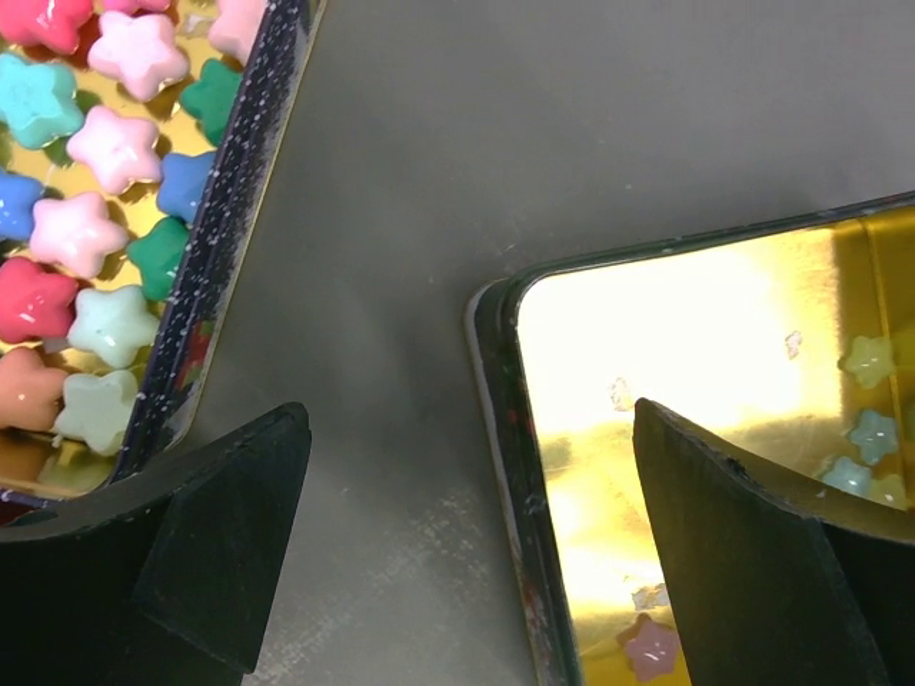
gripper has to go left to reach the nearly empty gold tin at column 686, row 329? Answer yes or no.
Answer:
No.
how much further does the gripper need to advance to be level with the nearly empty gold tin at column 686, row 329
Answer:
Roughly 5.7 cm ahead of the tips.
